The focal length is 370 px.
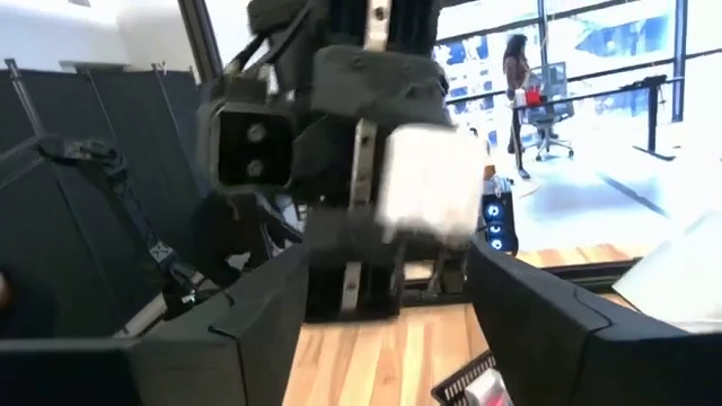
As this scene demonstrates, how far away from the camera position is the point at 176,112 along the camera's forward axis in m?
3.133

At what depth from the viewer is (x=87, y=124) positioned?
2.403 metres

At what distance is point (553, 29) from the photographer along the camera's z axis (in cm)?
366.7

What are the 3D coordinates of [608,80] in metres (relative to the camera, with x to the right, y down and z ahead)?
(2.540, -1.213, 3.691)

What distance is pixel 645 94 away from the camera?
3648 millimetres

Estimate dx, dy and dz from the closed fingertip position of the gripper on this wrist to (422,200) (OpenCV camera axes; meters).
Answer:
(0.009, -0.019, 0.004)

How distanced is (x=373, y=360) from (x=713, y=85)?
4626 millimetres

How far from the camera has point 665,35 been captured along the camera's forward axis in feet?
11.403

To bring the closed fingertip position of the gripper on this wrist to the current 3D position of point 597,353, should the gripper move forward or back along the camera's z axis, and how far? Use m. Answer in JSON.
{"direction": "back", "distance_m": 0.053}

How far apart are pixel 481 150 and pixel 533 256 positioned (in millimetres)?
746

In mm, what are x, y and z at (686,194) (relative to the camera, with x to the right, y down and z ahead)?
(2442, -41, 2705)

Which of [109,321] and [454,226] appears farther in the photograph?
[109,321]

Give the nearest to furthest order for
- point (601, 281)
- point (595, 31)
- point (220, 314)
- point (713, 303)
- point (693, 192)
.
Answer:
point (220, 314) → point (713, 303) → point (601, 281) → point (693, 192) → point (595, 31)

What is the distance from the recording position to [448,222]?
11.0 cm

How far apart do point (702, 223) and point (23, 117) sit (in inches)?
112.75

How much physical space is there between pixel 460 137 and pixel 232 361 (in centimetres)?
9.0

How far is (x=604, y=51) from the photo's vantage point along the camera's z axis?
142.54 inches

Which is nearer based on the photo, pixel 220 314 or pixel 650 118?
pixel 220 314

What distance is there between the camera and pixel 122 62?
3.269 m

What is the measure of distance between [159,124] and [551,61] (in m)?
3.768

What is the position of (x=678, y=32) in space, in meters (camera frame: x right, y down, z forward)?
(3.034, -1.591, 3.448)

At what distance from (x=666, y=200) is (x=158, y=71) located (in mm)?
4104

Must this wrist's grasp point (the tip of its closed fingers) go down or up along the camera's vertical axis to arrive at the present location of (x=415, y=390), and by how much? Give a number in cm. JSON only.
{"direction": "down", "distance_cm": 24.5}

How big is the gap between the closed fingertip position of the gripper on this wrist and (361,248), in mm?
51

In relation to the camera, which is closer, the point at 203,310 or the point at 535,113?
the point at 203,310

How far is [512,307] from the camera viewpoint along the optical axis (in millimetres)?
80

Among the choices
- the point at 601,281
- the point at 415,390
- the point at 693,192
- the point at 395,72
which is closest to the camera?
the point at 395,72
